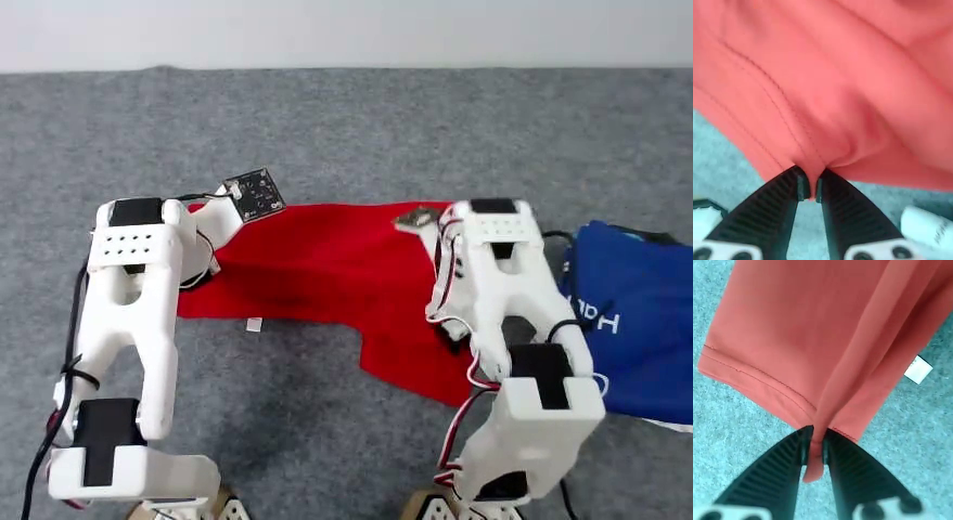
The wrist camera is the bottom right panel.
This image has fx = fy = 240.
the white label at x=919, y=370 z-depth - 160 mm.
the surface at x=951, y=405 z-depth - 162 mm.
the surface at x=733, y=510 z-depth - 75 mm.
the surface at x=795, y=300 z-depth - 153 mm.
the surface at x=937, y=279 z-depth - 131 mm.
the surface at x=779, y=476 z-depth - 94 mm.
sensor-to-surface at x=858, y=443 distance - 186 mm.
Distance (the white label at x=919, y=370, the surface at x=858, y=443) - 70 mm.
